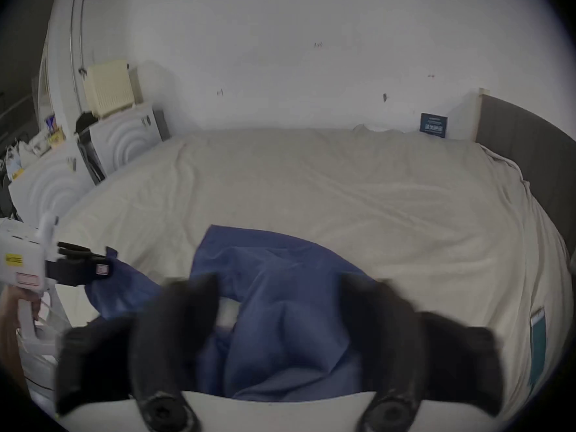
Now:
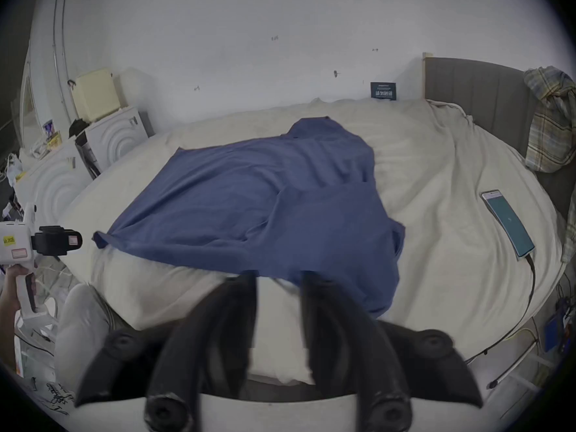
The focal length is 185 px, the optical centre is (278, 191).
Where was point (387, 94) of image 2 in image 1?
[437, 129]
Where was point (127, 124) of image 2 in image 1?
[139, 124]
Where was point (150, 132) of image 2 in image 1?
[164, 134]
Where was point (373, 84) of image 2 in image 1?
[423, 116]
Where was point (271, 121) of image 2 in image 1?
[310, 156]
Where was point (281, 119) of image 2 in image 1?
[323, 155]
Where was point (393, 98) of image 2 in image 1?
[442, 134]
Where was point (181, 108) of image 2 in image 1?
[201, 113]
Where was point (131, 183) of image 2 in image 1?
[126, 221]
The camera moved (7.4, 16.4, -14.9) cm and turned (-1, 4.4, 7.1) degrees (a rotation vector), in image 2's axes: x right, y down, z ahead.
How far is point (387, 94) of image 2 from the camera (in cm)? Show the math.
In image 1: (437, 129)
Lens distortion: too large to triangulate
Estimated depth ~ 95.3 cm
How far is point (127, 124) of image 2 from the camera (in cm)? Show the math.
In image 1: (139, 124)
Lens distortion: too large to triangulate
Estimated depth ~ 109.8 cm
